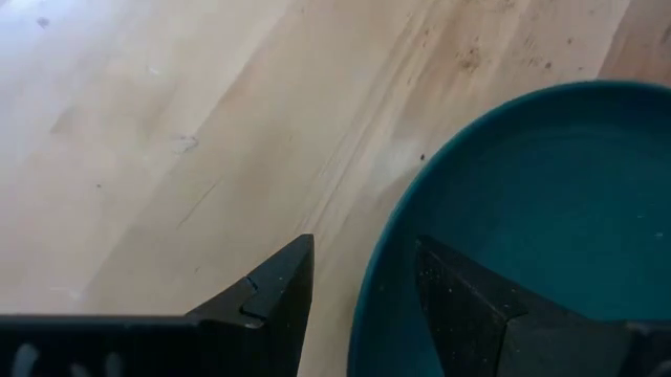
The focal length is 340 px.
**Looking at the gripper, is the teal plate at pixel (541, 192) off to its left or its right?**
Confirmed: right.

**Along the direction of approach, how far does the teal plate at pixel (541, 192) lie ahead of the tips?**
Something like 0.030 m.

